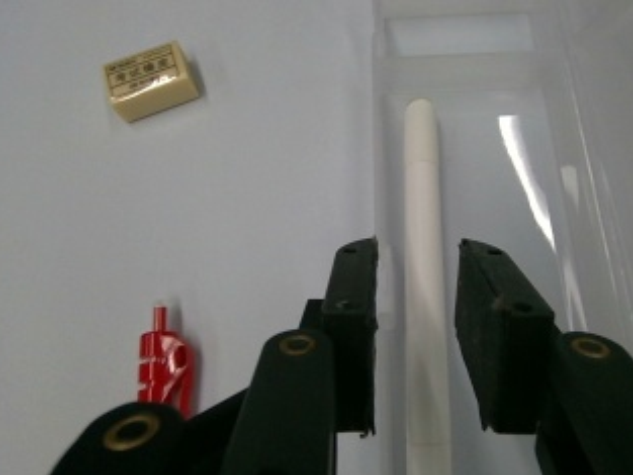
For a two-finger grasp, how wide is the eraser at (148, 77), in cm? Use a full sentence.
The width across the eraser at (148, 77) works out to 3.1 cm.
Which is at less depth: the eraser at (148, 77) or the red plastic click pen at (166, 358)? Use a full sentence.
Weighing the eraser at (148, 77) against the red plastic click pen at (166, 358) for camera distance, the nearer is the red plastic click pen.
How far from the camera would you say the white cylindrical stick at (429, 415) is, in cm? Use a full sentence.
Measured from the camera, the white cylindrical stick at (429, 415) is 12.6 cm away.
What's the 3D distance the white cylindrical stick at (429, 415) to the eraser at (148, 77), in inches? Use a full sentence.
distance from the white cylindrical stick at (429, 415) to the eraser at (148, 77) is roughly 6.4 in
